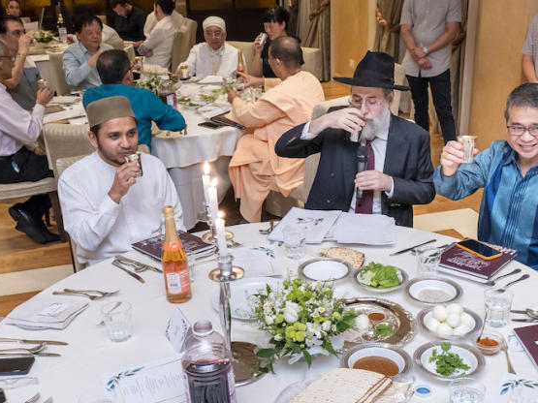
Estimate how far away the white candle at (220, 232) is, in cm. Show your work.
Opposite edges: (218, 210), (223, 258)
Real size across the line of sight ≈ 13.8 cm
Size in the image = sqrt((223 - 218)^2 + (258 - 210)^2) = 48 px
Focal length ≈ 610 px
Depth = focal length * real size / size in the image = 610 * 13.8 / 48 = 175.4 cm
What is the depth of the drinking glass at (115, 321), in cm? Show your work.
Opposite edges: (118, 301), (117, 342)
Real size across the line of sight ≈ 12.1 cm
Size in the image = sqrt((118 - 117)^2 + (342 - 301)^2) = 41 px
Depth = focal length * real size / size in the image = 610 * 12.1 / 41 = 180.0 cm
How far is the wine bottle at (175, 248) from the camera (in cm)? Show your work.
Opposite edges: (166, 205), (180, 303)
Real size across the line of sight ≈ 32.8 cm
Size in the image = sqrt((180 - 166)^2 + (303 - 205)^2) = 99 px
Depth = focal length * real size / size in the image = 610 * 32.8 / 99 = 202.1 cm
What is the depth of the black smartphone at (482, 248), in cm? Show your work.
Opposite edges: (459, 241), (498, 256)
Real size across the line of sight ≈ 15.8 cm
Size in the image = sqrt((498 - 459)^2 + (256 - 241)^2) = 42 px
Depth = focal length * real size / size in the image = 610 * 15.8 / 42 = 229.5 cm
